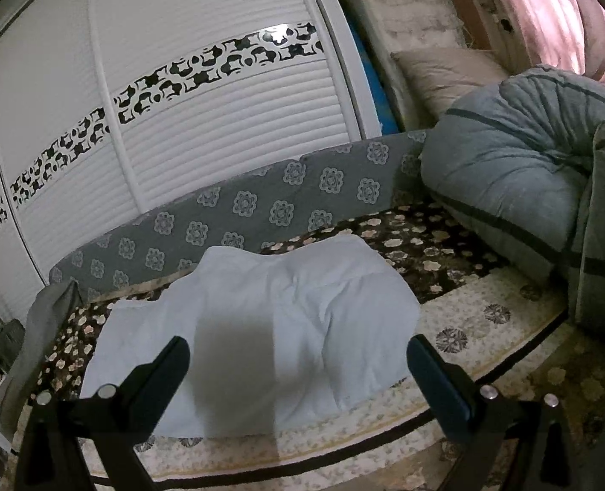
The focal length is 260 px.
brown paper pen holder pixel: No brown paper pen holder in this image
pixel of the crumpled pale-blue garment: column 280, row 312
floral-quilted bed in frame: Yes
